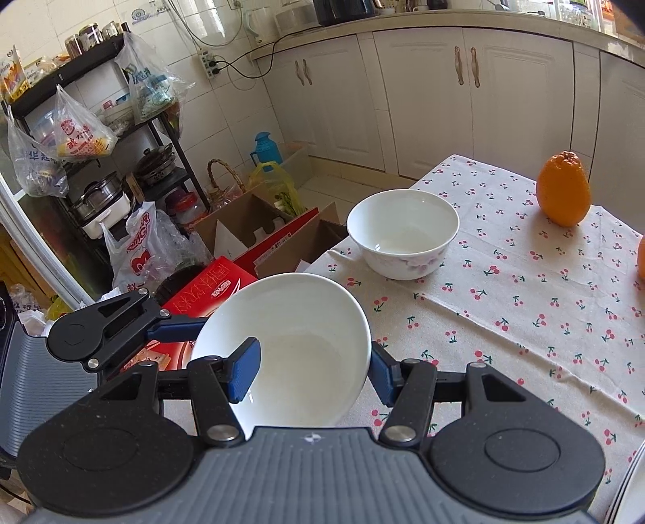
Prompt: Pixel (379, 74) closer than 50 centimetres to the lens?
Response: nope

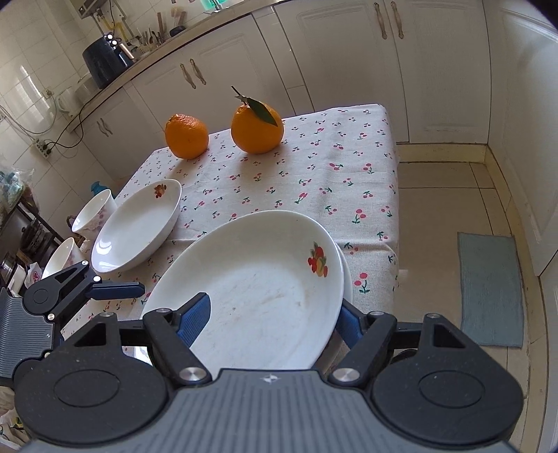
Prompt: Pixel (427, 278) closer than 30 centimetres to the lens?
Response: nope

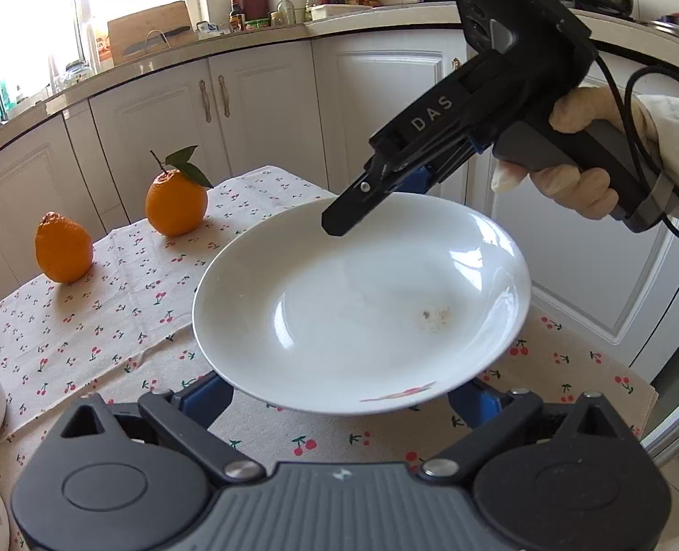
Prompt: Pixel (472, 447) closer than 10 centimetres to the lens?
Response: yep

